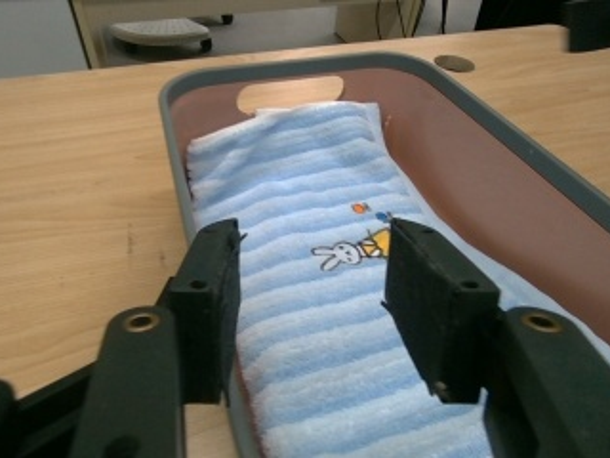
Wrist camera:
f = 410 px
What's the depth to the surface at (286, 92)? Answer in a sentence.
In camera coordinates, the surface at (286, 92) has a depth of 0.324 m.
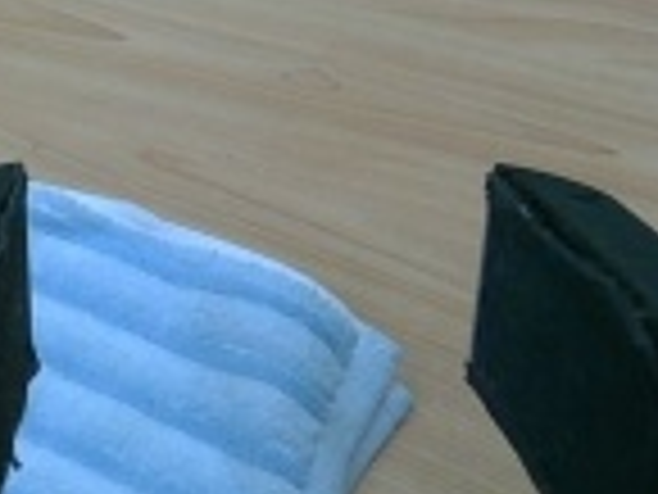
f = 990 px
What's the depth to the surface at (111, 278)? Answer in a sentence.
In camera coordinates, the surface at (111, 278) has a depth of 0.259 m.
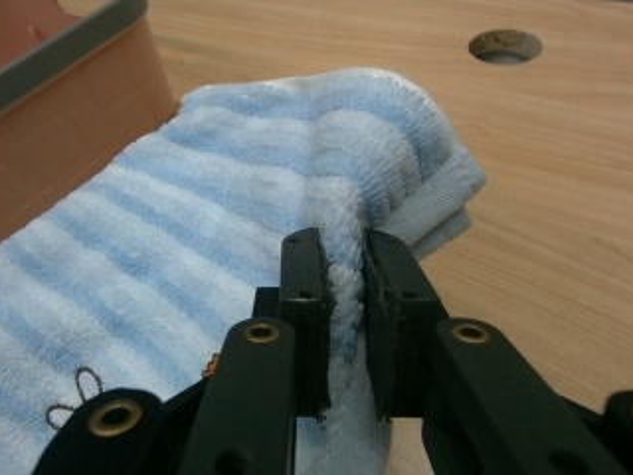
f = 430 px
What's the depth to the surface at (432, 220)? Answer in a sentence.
In camera coordinates, the surface at (432, 220) has a depth of 0.127 m.
